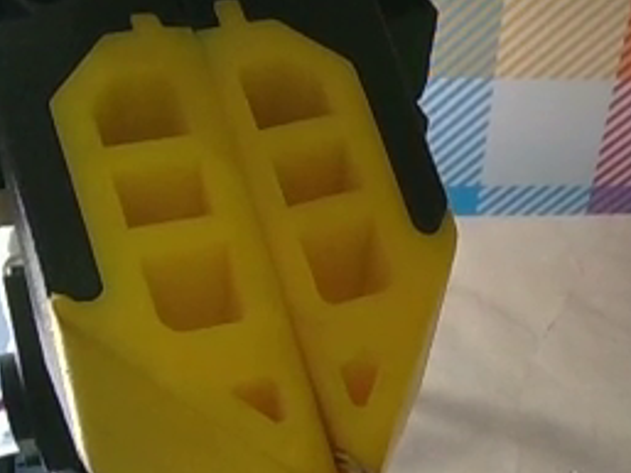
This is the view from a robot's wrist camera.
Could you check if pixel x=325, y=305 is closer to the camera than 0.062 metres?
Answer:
no
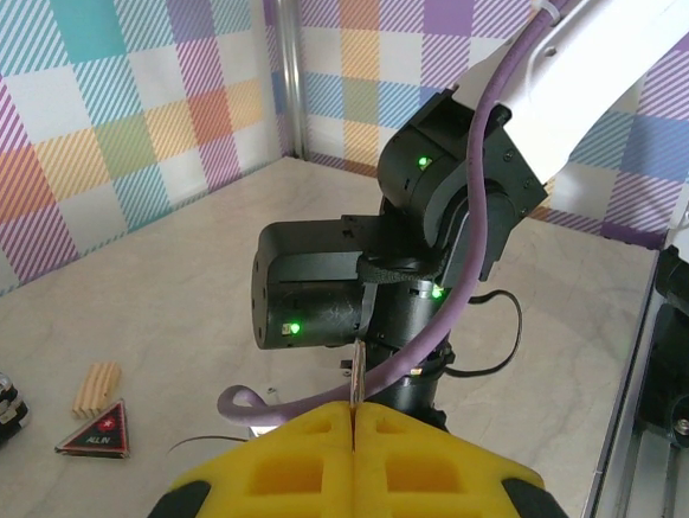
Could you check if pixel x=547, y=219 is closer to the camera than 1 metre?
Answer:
yes
